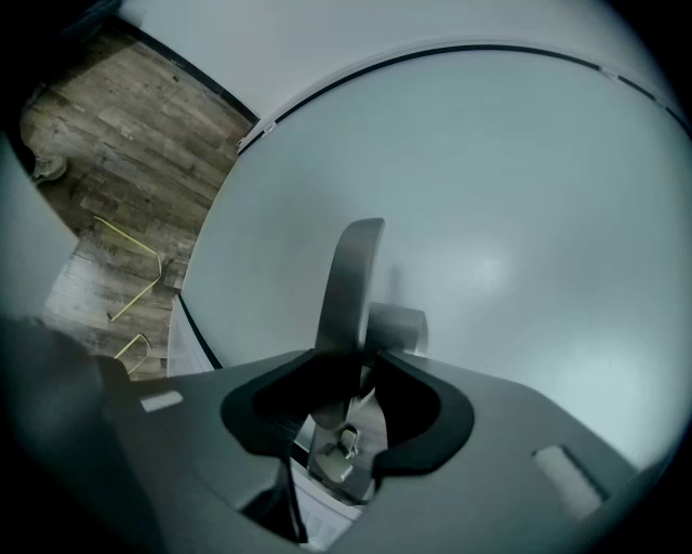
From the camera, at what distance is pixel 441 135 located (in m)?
0.173

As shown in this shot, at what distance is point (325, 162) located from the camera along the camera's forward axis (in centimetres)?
26.5

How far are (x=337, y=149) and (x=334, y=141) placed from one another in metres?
0.042

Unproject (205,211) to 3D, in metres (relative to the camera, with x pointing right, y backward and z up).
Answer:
(-0.685, -0.616, 0.303)

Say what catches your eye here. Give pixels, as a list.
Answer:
- metal lever handle [351,282]

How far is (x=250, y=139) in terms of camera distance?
0.602 meters

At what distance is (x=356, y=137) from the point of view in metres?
0.250

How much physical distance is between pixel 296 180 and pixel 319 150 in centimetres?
8.3

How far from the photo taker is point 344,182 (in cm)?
22.6

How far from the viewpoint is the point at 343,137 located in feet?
0.881

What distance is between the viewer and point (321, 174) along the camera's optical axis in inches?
10.14

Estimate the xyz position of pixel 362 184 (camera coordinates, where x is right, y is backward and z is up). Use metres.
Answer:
(0.021, -0.208, 0.124)

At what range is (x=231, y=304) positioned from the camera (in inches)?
10.45
